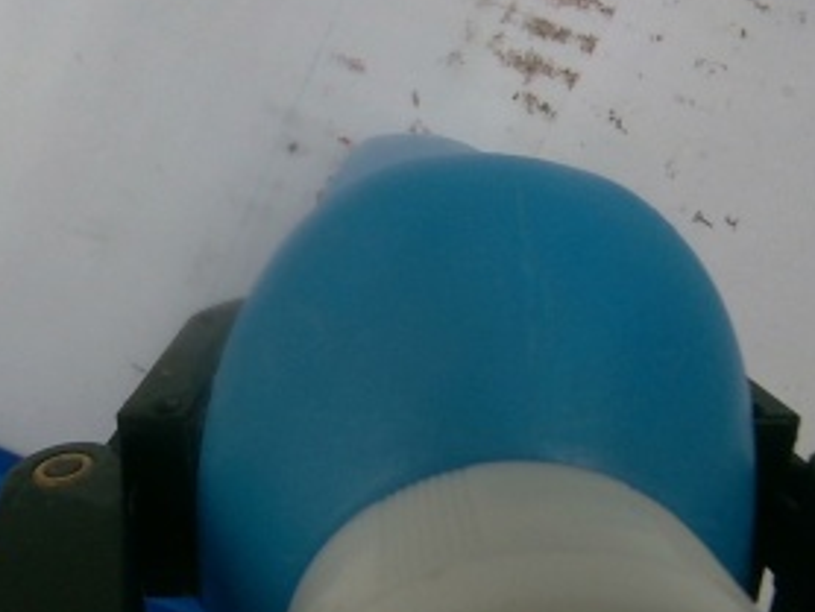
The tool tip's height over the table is 4.0 inches.
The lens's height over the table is 8.3 inches.
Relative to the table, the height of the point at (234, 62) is 0.0 inches.
